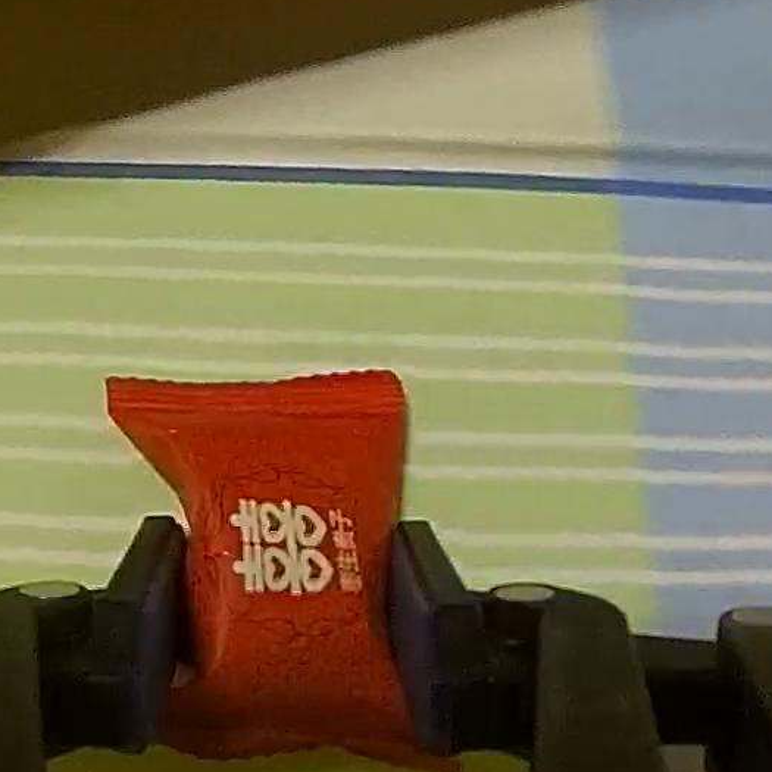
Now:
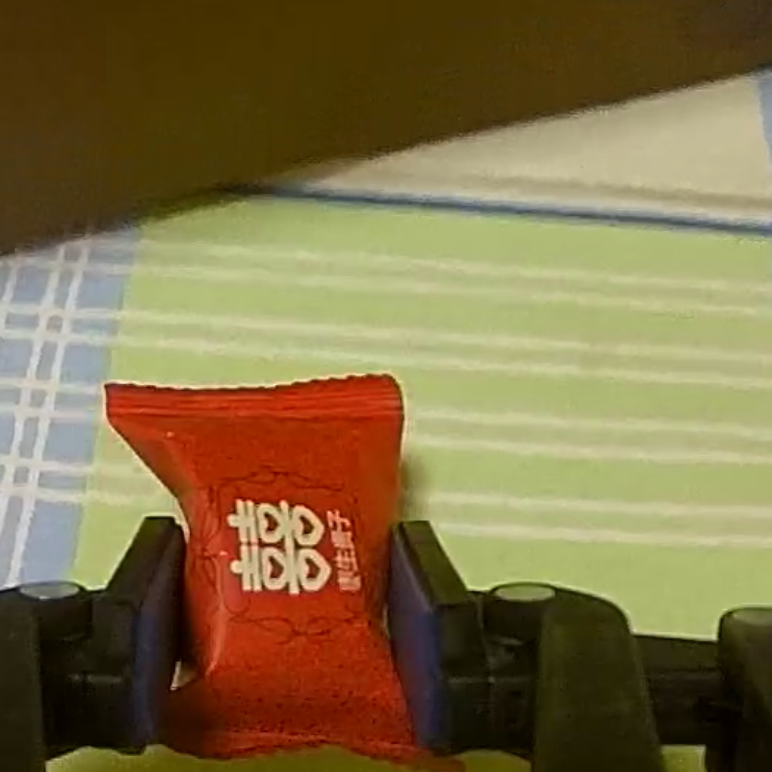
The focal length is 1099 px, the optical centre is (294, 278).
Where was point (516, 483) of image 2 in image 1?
hidden
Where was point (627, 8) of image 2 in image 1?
out of view
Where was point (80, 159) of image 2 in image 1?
out of view
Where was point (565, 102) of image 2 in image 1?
[358, 41]
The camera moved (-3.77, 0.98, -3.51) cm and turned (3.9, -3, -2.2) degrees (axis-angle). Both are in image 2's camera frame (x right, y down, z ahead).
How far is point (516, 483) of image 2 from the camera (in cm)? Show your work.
Same point in image 1: hidden, so can't triangulate
Estimated depth ≈ 20.9 cm
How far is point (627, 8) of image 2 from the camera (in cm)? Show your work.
Same point in image 1: out of view, so can't triangulate
Estimated depth ≈ 22.1 cm
